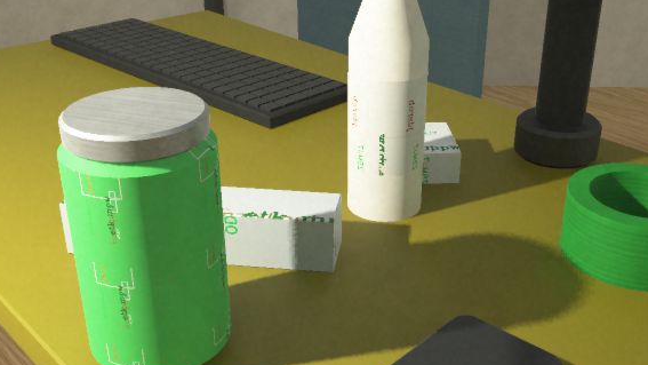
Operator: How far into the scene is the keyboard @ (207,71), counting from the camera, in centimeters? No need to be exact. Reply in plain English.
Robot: 91 cm, roughly.
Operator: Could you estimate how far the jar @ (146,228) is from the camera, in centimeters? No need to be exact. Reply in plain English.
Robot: Roughly 41 cm.
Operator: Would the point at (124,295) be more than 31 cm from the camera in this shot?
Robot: yes
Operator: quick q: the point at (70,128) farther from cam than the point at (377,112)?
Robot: no
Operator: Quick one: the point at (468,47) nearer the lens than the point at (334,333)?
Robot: no
